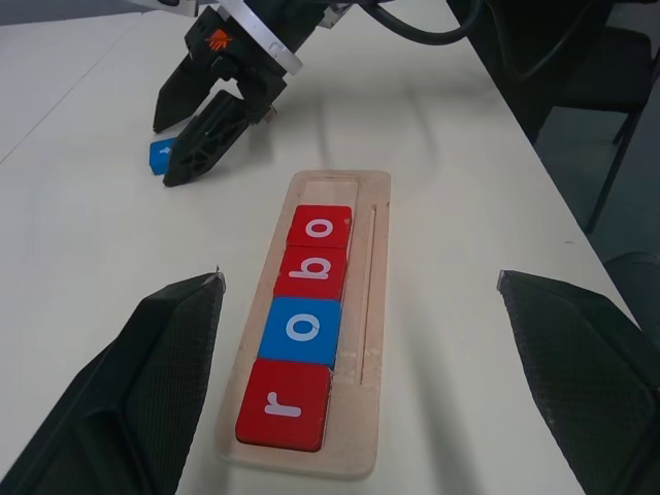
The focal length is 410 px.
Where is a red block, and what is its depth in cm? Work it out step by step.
Pixel: (285, 399)
Endpoints: (277, 446), (289, 362)
Apparent size = √((289 − 277)² + (446 − 362)²) = 85 px
True size ≈ 3.0 cm
Distance = focal length × true size / apparent size = 410 × 3.0 / 85 = 14.5 cm
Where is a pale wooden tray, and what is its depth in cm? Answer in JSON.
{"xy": [347, 454], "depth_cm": 14.5}
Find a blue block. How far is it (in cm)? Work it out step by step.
Pixel: (301, 332)
Endpoints: (266, 324), (337, 335)
Apparent size = √((337 − 266)² + (335 − 324)²) = 72 px
True size ≈ 3.0 cm
Distance = focal length × true size / apparent size = 410 × 3.0 / 72 = 17.1 cm
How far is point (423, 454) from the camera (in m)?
0.150
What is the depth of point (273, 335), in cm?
16.7
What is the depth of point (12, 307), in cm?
21.2
